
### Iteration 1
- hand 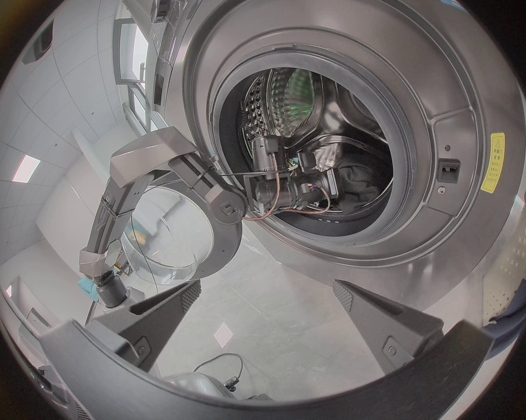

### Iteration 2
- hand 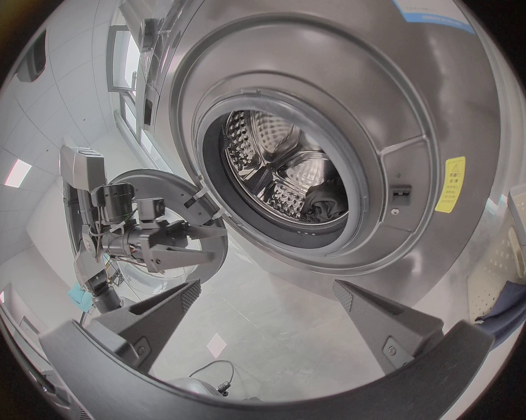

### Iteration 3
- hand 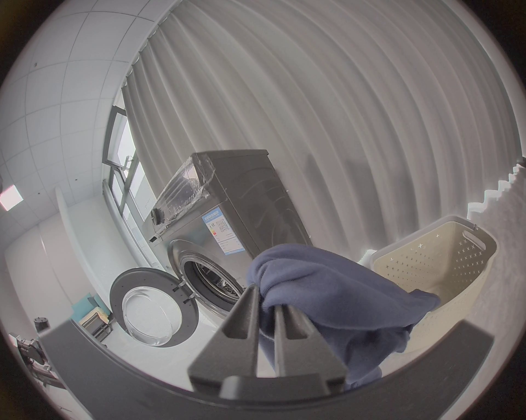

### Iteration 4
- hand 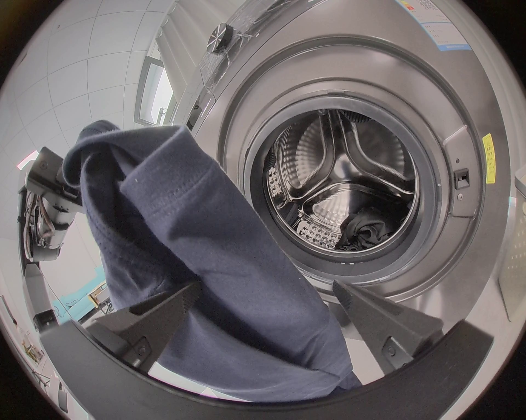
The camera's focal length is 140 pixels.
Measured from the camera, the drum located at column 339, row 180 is 0.429 meters away.
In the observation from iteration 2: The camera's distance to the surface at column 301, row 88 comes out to 0.095 meters.
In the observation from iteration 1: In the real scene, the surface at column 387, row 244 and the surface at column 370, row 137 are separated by 0.297 meters, point to point.
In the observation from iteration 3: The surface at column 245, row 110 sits 0.681 meters from the camera.
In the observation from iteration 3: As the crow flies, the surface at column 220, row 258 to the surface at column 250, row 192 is 0.194 meters.
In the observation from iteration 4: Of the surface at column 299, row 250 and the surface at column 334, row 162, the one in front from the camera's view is the surface at column 299, row 250.
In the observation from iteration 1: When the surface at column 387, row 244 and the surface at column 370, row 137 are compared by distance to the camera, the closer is the surface at column 387, row 244.
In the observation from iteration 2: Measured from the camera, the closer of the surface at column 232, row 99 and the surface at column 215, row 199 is the surface at column 232, row 99.
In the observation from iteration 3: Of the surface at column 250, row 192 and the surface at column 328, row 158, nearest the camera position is the surface at column 250, row 192.
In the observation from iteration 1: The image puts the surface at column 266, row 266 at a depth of 0.675 meters.
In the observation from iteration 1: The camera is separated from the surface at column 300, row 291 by 0.501 meters.
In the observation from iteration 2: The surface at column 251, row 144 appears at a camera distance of 0.533 meters.
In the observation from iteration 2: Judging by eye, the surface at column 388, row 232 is 0.134 meters from the camera.
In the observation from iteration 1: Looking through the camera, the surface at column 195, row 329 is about 0.558 meters away.
